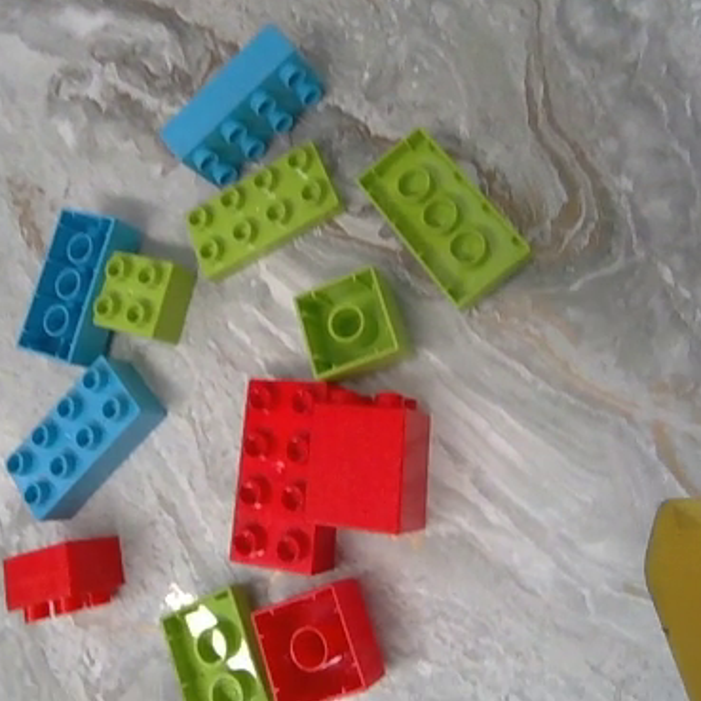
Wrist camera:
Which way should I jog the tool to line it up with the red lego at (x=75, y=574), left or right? left
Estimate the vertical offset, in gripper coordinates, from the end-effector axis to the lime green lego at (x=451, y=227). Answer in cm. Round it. down by 3 cm
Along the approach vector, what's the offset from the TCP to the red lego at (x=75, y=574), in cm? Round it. 13 cm
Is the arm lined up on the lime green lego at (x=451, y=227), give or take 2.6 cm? no
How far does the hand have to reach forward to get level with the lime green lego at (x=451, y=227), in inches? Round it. 7 in
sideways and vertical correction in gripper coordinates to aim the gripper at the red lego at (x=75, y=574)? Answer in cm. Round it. left by 8 cm, then down by 15 cm
